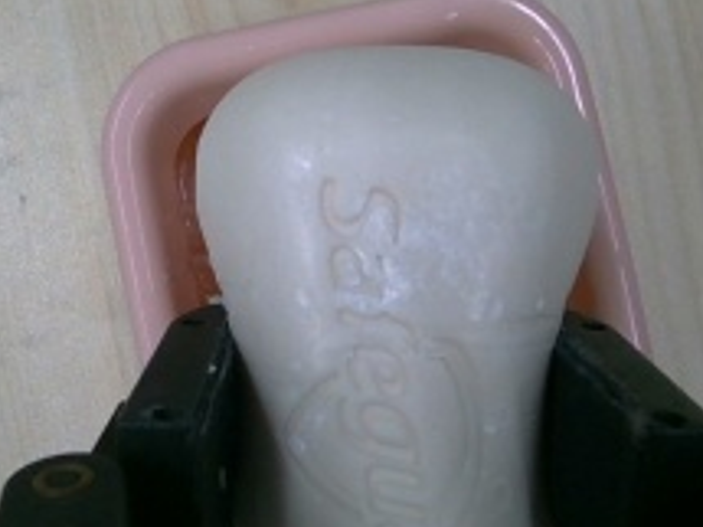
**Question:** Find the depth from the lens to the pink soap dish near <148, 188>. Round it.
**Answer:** ~0.12 meters.

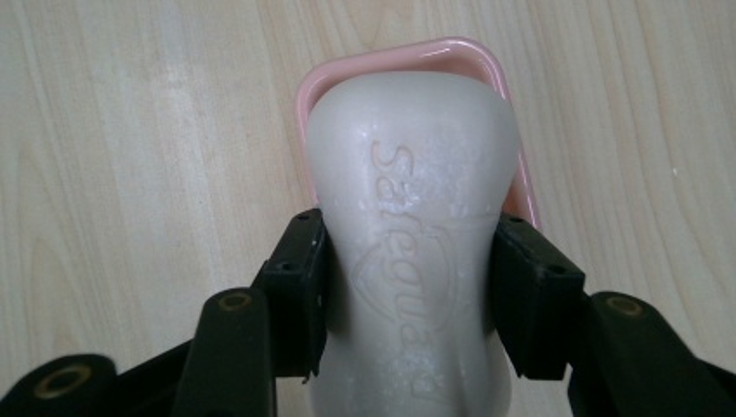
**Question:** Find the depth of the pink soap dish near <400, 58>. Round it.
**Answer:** ~0.15 meters.

